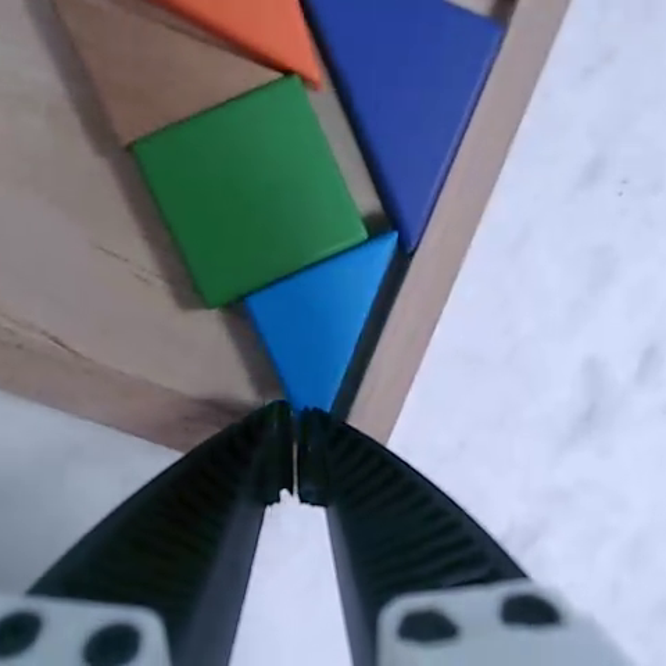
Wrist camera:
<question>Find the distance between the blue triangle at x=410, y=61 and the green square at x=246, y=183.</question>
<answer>0.039 m</answer>
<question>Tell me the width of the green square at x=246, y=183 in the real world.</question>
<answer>0.035 m</answer>
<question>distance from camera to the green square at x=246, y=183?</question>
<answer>0.122 m</answer>
